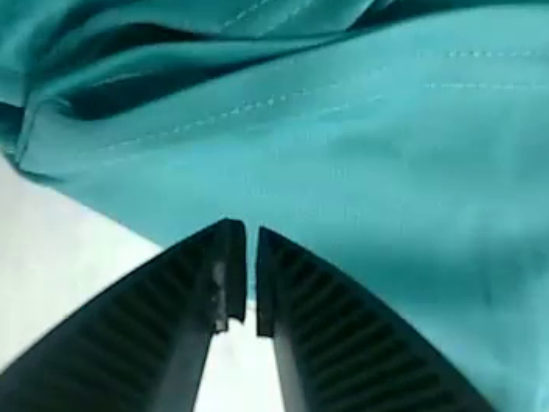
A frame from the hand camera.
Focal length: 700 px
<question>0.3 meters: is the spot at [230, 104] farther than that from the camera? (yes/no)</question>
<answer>No</answer>
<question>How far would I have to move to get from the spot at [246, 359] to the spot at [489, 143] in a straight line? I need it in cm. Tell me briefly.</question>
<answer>Between the spot at [246, 359] and the spot at [489, 143], the distance is 9 centimeters.</answer>
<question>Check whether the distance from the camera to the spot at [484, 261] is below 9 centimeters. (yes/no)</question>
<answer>No</answer>
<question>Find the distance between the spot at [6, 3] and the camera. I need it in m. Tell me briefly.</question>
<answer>The spot at [6, 3] is at a depth of 0.15 meters.</answer>
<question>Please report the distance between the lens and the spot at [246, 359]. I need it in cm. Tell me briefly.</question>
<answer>From where the picture was taken, the spot at [246, 359] is about 19 centimeters away.</answer>
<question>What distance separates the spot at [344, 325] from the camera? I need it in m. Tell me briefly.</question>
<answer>The z-distance from the camera to the spot at [344, 325] is 0.11 meters.</answer>
